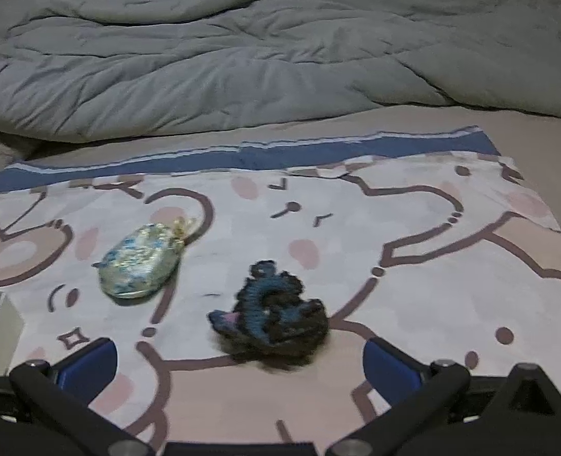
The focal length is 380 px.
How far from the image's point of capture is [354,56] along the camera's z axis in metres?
0.635

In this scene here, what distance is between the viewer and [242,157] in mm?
538

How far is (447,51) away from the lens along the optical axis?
0.633 m

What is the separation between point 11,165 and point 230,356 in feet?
1.674

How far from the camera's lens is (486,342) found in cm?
28.7

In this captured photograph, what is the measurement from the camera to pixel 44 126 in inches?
22.83

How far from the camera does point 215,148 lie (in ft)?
1.862

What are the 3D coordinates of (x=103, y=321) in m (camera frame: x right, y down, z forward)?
(-0.166, 0.088, 0.326)

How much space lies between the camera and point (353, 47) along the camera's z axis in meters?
0.634

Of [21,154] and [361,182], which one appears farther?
[21,154]

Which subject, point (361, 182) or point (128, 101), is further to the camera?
point (128, 101)

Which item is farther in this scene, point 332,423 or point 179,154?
point 179,154

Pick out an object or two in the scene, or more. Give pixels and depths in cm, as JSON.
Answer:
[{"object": "cartoon-print blanket", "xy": [415, 280], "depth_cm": 35.0}, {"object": "floral pouch", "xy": [138, 268], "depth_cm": 34.3}]

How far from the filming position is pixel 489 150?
52.5cm

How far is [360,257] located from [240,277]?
0.121 metres

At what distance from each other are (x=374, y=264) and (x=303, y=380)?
142 mm

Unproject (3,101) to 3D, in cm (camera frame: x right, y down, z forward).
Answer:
(-49.0, -23.7, 52.9)

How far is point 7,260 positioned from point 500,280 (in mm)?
573
